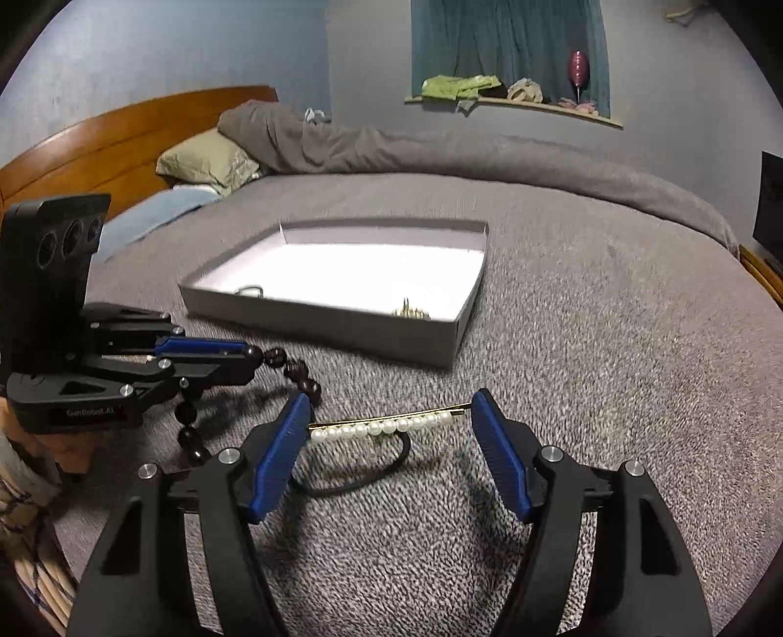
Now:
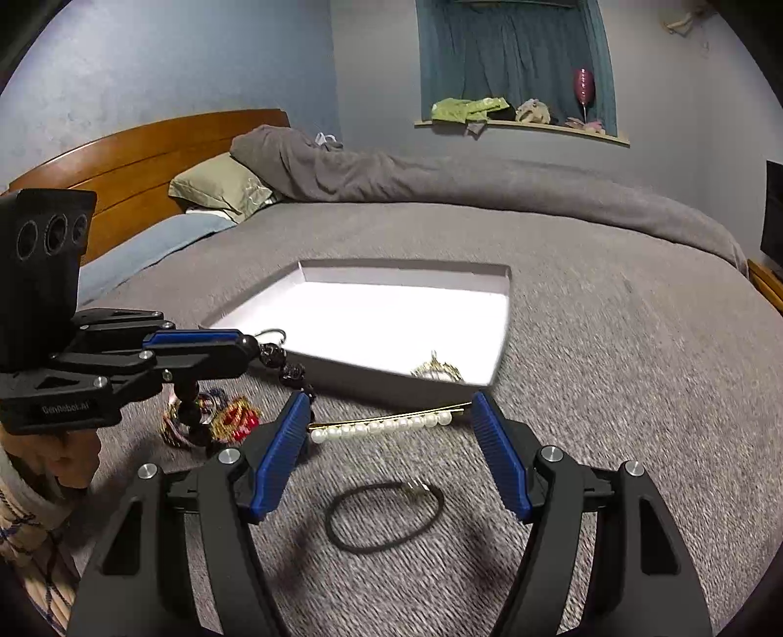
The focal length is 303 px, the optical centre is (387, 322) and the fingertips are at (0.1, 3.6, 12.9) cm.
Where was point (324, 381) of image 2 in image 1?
[298, 327]
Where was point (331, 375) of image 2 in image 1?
[304, 319]
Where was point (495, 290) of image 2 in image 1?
[473, 247]
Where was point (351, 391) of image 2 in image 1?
[324, 336]
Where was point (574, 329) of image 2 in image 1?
[554, 285]
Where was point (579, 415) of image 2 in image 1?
[557, 364]
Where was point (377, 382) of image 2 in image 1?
[351, 326]
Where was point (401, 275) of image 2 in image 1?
[381, 233]
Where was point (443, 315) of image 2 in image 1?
[418, 268]
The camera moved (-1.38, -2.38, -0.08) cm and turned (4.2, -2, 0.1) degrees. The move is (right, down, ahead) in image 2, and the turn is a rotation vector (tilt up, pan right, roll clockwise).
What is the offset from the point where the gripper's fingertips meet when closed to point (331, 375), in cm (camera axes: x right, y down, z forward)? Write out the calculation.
Same point in image 1: (304, 319)
Lens distortion: small
With the camera's turn undone = (304, 319) rotated by (-4.2, 2, -0.1) degrees = (315, 341)
Parallax in y = 341 - 375 = -34 px
Pixels from centre = 341 - 322 = 19 px
Depth = (focal length * move down - pixels from centre * move ahead) / parallax = (303 * (-2.38) - 19 * (-0.08)) / (-34) = (-721.14 - (-1.52)) / (-34) = -719.62 / (-34) = 21.2 cm
Right of the camera = (x - centre x) * depth / focal length = (331 - 387) * 21.2 / 303 = -3.9 cm
Down from the camera = (y - centre y) * depth / focal length = (375 - 322) * 21.2 / 303 = 3.7 cm
Offset = (right, down, depth) - fingertips = (-3.9, 3.7, 21.2) - (0.1, 3.6, 12.9) = (-4.0, 0.1, 8.3) cm
Is that point where the fingertips would close? no
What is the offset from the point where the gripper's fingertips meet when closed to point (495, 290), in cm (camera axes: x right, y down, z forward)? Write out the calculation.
Same point in image 1: (473, 247)
Lens distortion: too large to triangulate
Depth: about 31.6 cm
Right of the camera: about 11.9 cm
Down from the camera: about -3.5 cm
Offset = (right, down, depth) - fingertips = (11.9, -3.5, 31.6) - (0.1, 3.6, 12.9) = (11.8, -7.1, 18.7) cm
Is that point where the fingertips would close? no
